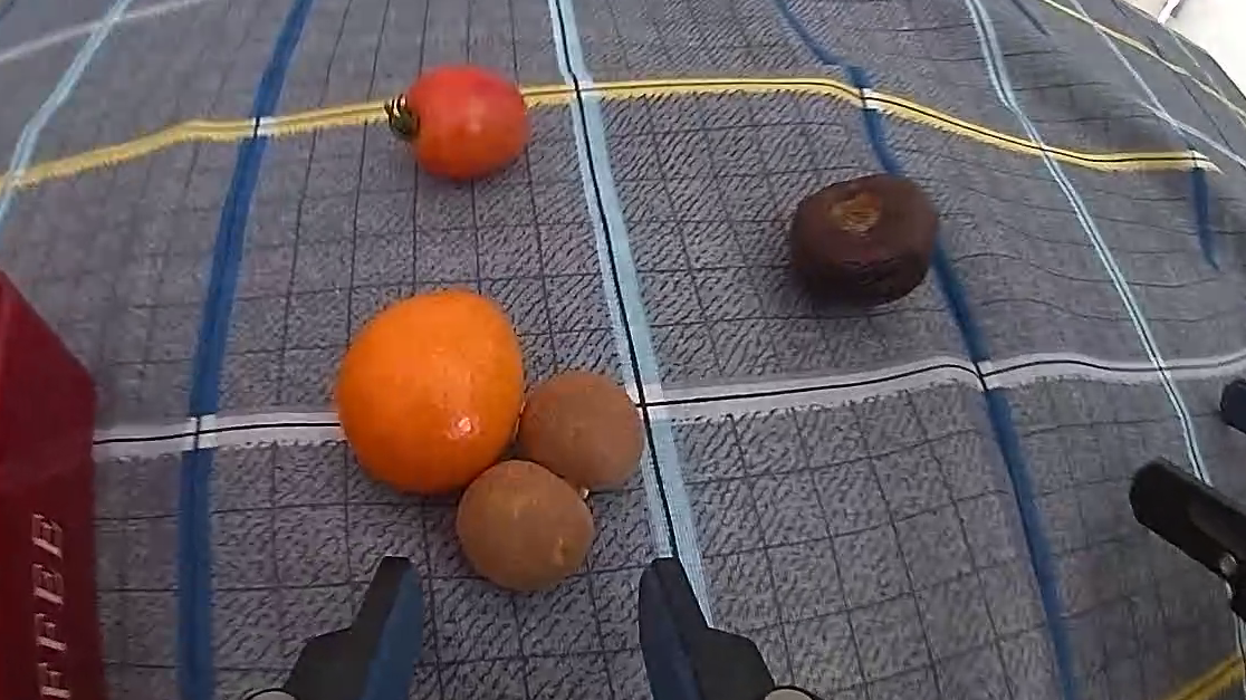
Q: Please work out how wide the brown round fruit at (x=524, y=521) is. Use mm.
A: 24mm
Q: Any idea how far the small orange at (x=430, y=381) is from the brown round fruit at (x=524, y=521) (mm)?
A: 30mm
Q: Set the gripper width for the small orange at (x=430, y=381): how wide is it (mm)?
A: 36mm
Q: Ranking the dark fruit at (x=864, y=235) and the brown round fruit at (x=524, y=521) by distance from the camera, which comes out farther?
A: the dark fruit
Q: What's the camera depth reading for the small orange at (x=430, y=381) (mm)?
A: 123mm
